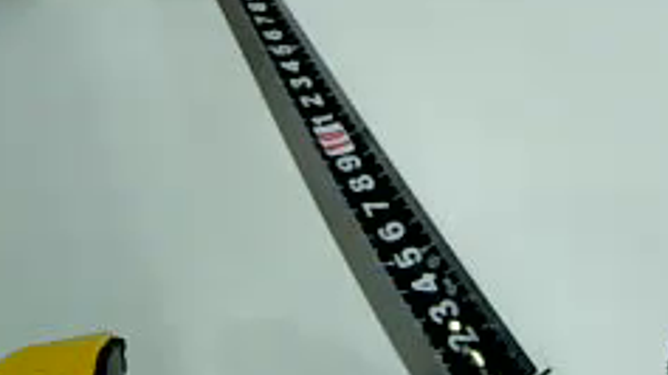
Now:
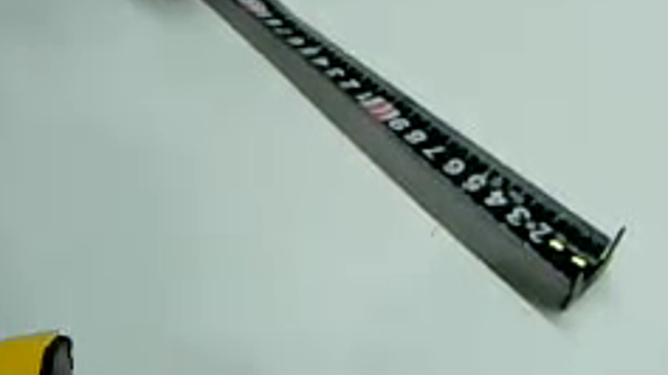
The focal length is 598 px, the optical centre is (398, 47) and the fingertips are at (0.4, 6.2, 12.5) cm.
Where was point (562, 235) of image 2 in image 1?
[484, 349]
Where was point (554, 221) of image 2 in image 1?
[482, 329]
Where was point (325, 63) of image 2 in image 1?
[294, 69]
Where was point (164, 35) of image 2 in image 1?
[155, 4]
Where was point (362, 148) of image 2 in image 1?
[307, 181]
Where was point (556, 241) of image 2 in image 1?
[477, 353]
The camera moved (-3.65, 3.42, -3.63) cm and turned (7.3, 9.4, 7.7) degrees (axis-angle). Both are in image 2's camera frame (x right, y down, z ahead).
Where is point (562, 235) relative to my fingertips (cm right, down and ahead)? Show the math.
Same point in image 1: (484, 349)
Lens distortion: noticeable, but triangulation still works here
Without the rotation = (484, 349) rotated by (-7.3, -9.4, -7.7) degrees = (435, 437)
Shift in y = 437 - 235 = 202 px
Pixels from centre = 437 - 47 = 390 px
Depth = (focal length · move down - pixels from centre · move ahead) / shift = (598 · 3.42 - 390 · (-3.63)) / 202 = (2045.16 - (-1415.7)) / 202 = 3460.86 / 202 = 17.1 cm
Right of the camera ≈ 5.0 cm
Down from the camera ≈ 5.8 cm
Offset = (right, down, depth) - fingertips = (5.0, 5.8, 17.1) - (0.4, 6.2, 12.5) = (4.6, -0.4, 4.6) cm
Between the fingers? no
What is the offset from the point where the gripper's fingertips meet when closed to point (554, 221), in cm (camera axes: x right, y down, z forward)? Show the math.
Same point in image 1: (482, 329)
Lens distortion: noticeable, but triangulation still works here
Without the rotation = (482, 329) rotated by (-7.3, -9.4, -7.7) degrees = (430, 415)
Shift in y = 415 - 221 = 194 px
Pixels from centre = 415 - 47 = 368 px
Depth = (focal length · move down - pixels from centre · move ahead) / shift = (598 · 3.42 - 368 · (-3.63)) / 194 = (2045.16 - (-1335.84)) / 194 = 3381 / 194 = 17.4 cm
Right of the camera ≈ 4.8 cm
Down from the camera ≈ 5.4 cm
Offset = (right, down, depth) - fingertips = (4.8, 5.4, 17.4) - (0.4, 6.2, 12.5) = (4.4, -0.8, 4.9) cm
Between the fingers? no
